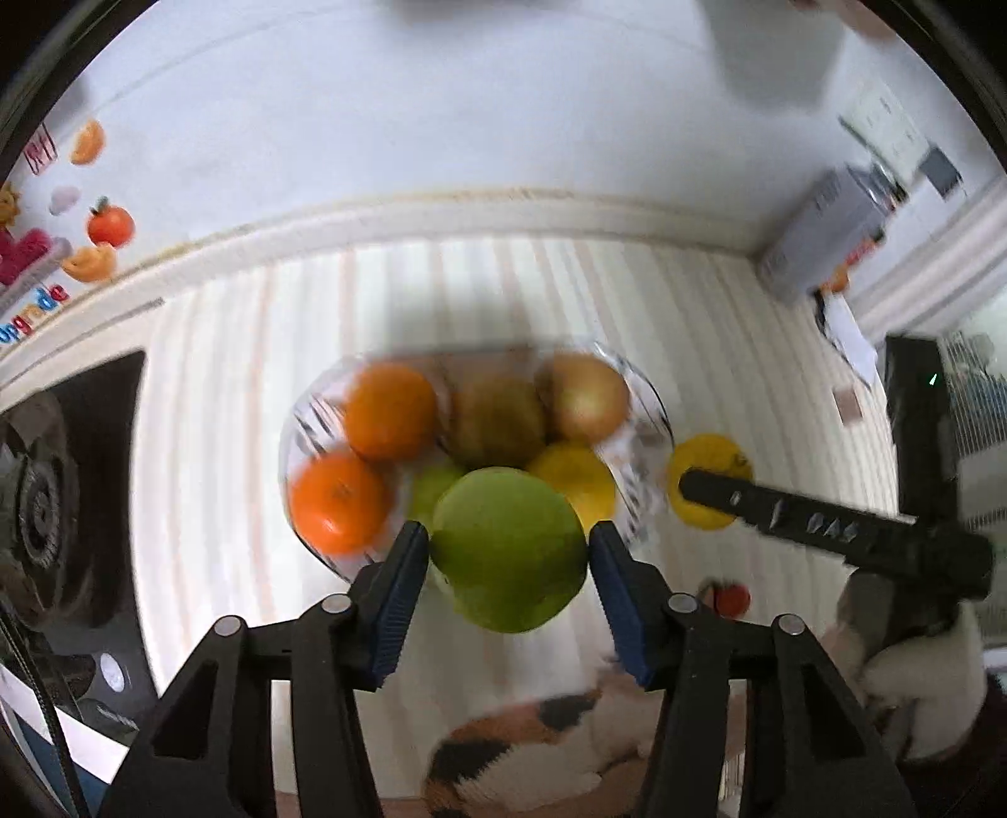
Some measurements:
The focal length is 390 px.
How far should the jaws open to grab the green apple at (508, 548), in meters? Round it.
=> Around 0.04 m.
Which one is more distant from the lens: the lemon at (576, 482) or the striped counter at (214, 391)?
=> The striped counter.
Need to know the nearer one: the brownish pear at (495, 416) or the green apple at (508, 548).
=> The green apple.
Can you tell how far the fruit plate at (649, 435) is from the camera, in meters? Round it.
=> Around 0.29 m.
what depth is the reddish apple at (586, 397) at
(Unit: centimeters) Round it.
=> Around 24 cm.
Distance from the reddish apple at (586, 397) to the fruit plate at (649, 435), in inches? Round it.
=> Around 3 in.
